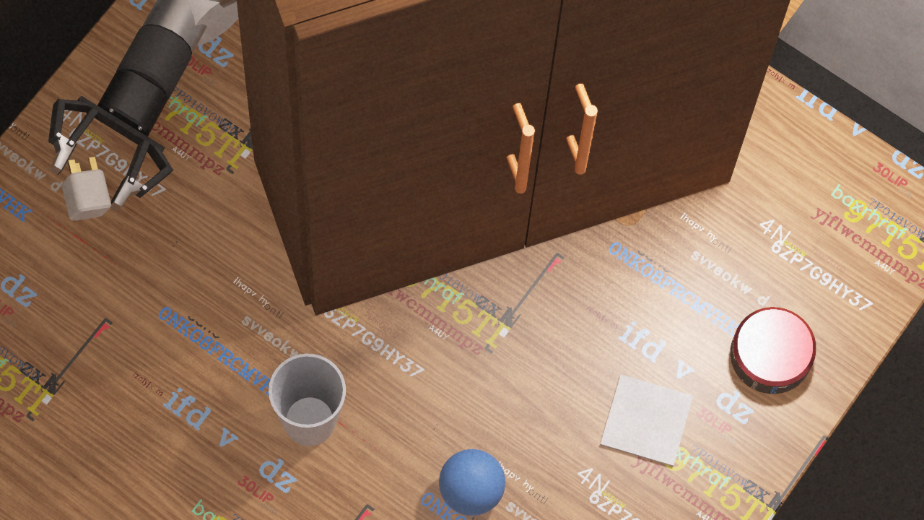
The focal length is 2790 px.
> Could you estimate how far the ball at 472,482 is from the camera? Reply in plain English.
From where the picture was taken, the ball at 472,482 is about 9.0 feet away.
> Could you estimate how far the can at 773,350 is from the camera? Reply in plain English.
From where the picture was taken, the can at 773,350 is about 9.3 feet away.
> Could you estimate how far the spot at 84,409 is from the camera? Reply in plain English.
From where the picture was taken, the spot at 84,409 is about 9.3 feet away.
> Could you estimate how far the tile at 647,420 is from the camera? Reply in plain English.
From where the picture was taken, the tile at 647,420 is about 9.3 feet away.
